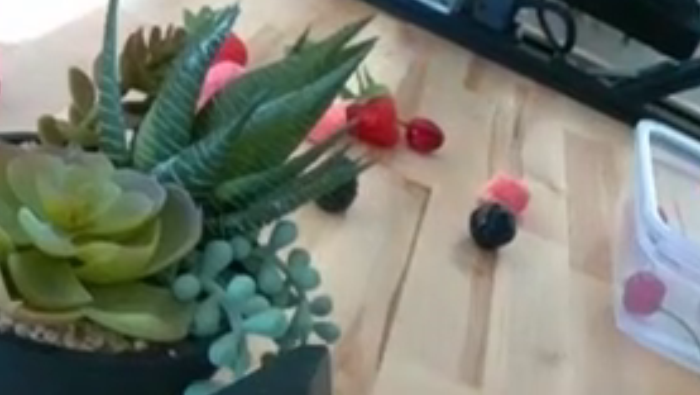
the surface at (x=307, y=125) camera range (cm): 23
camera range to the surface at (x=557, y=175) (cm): 53
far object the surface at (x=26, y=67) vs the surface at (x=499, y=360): surface at (x=26, y=67)
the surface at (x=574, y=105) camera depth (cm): 66
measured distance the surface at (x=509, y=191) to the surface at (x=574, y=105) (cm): 23
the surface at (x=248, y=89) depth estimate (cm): 22
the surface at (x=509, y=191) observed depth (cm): 46
